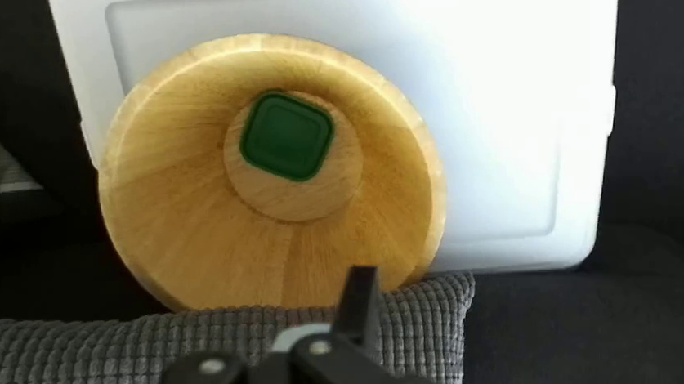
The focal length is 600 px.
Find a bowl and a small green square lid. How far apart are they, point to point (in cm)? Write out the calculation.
Bowl: pixel (175, 181), depth ~ 60.8 cm
Small green square lid: pixel (288, 135), depth ~ 66.0 cm
Offset across the image ~ 11.7 cm
Depth offset = 66.0 - 60.8 = 5.2 cm
Distance = sqrt(offset across the image**2 + depth offset**2) = sqrt(11.7**2 + 5.2**2) = 12.8 cm
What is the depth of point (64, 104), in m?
0.779
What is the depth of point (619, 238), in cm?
86.9
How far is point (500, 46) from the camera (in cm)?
65.5
